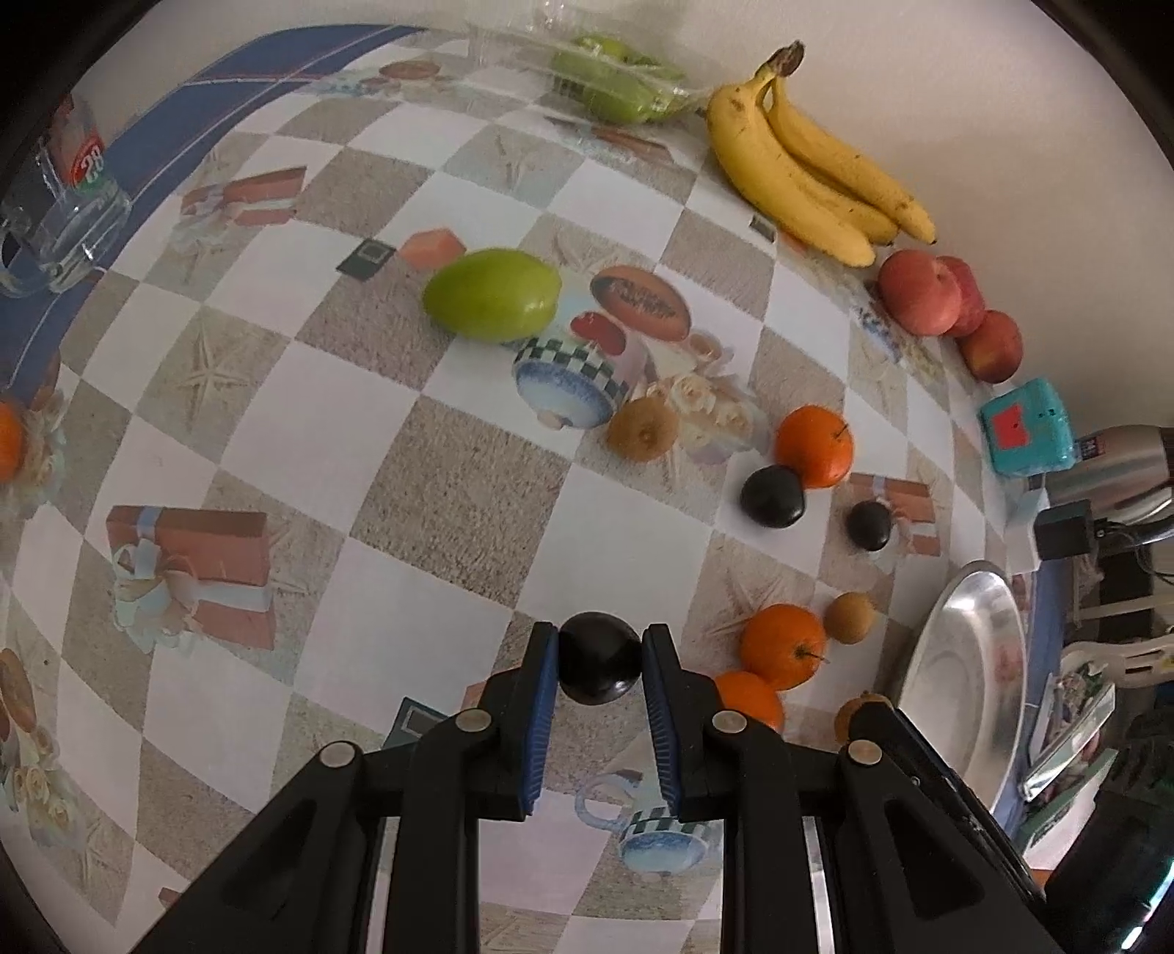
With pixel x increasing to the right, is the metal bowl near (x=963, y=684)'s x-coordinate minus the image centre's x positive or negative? Positive
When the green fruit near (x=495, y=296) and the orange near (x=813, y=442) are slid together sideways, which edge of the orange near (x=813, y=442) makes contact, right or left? Left
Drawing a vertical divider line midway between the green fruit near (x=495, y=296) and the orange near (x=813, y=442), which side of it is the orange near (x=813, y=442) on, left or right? Right
